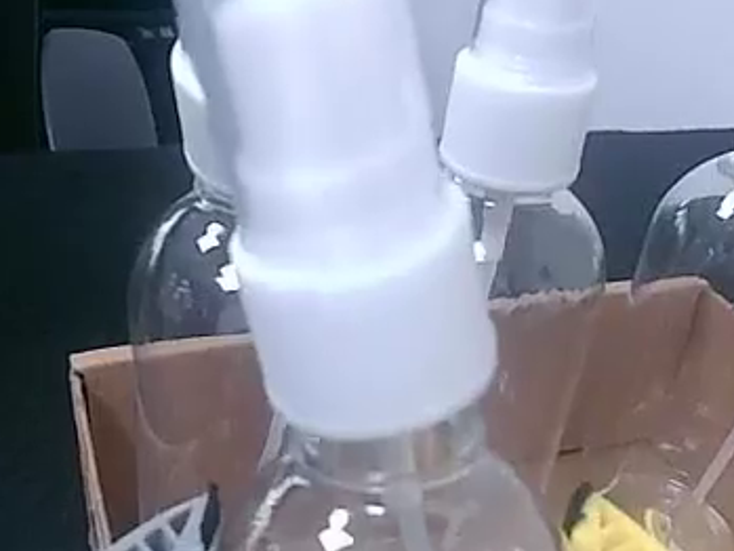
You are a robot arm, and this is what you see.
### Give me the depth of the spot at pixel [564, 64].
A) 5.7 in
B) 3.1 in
A) 5.7 in

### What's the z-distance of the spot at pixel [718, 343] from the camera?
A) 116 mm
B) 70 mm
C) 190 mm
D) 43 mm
C) 190 mm

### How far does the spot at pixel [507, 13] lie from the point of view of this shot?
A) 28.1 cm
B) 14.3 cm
B) 14.3 cm

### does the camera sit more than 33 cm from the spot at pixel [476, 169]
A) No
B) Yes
A) No

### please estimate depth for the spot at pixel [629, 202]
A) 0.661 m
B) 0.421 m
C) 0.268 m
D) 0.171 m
B) 0.421 m

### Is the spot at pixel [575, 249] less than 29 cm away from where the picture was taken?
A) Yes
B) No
A) Yes

